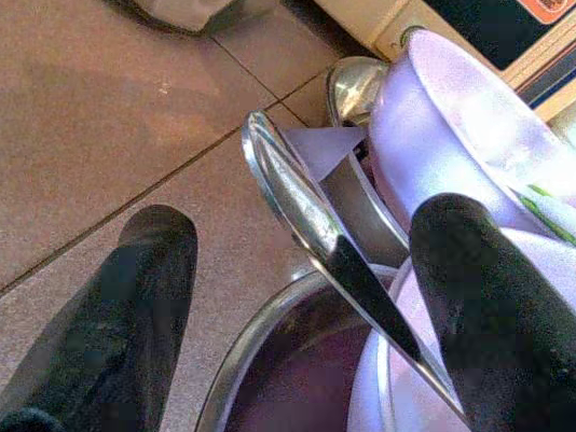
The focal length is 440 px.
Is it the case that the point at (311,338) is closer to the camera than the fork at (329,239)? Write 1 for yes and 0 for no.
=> 0
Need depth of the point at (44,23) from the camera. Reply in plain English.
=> It's roughly 6.8 inches from the lens.
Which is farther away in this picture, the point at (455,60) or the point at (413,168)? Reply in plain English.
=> The point at (455,60) sits farther back.
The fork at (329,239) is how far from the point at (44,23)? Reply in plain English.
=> About 6.3 inches, straight-line.
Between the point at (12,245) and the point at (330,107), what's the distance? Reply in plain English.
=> About 5.6 inches.
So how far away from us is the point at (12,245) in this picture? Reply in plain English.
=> The point at (12,245) sits about 4.7 inches away.
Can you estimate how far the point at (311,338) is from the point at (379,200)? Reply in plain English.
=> 2.3 inches
